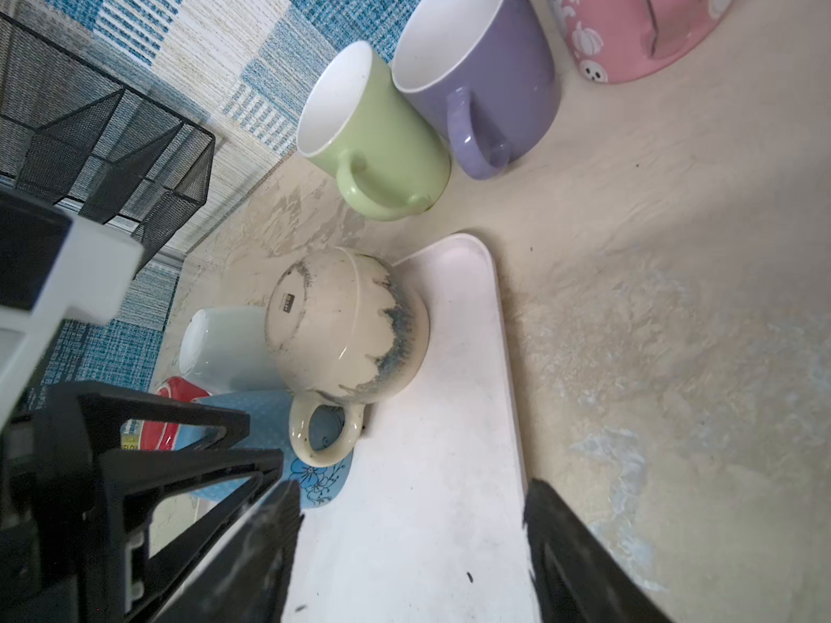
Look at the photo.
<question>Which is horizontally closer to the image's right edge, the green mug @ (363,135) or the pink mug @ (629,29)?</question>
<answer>The pink mug</answer>
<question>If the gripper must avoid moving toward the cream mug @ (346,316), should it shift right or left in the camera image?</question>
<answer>Right</answer>
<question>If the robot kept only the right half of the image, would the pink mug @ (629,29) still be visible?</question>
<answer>Yes</answer>
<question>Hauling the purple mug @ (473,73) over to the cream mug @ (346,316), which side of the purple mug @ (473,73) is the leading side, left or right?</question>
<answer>Left</answer>
